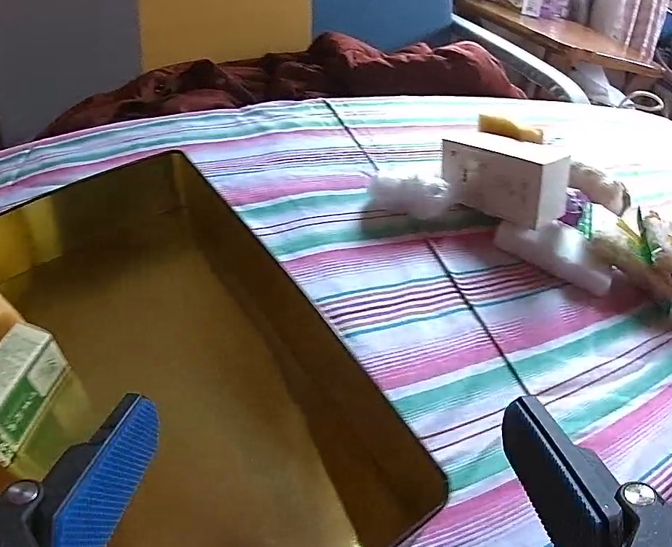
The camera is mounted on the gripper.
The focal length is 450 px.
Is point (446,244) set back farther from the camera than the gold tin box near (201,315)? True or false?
True
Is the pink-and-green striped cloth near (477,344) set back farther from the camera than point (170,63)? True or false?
False
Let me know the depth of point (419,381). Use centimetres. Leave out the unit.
23.2
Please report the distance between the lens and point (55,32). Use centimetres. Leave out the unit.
71.3
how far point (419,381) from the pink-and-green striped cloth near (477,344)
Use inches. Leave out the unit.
1.9
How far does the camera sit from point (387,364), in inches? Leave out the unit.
9.5
